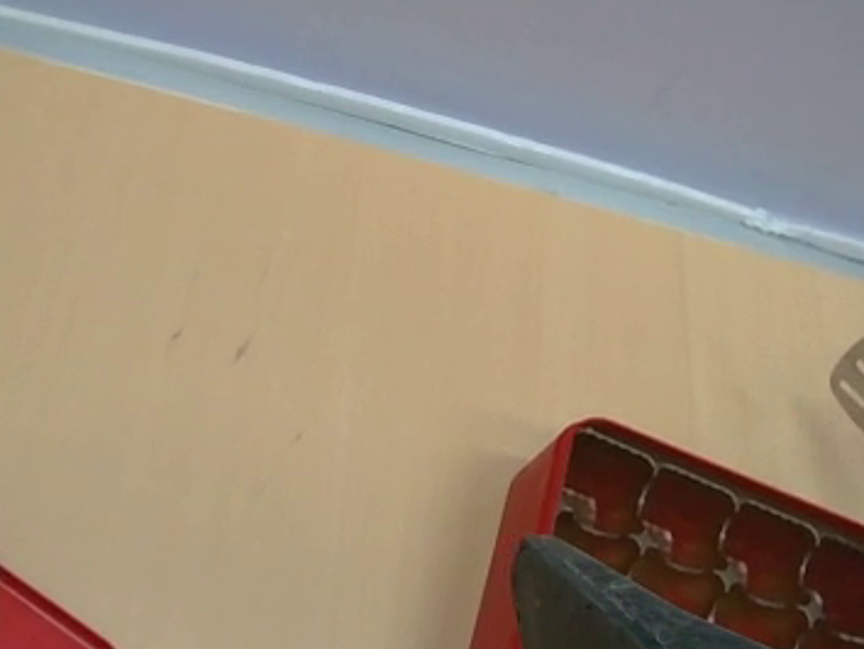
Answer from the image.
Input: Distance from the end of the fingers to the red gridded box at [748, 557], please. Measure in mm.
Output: 387 millimeters away.
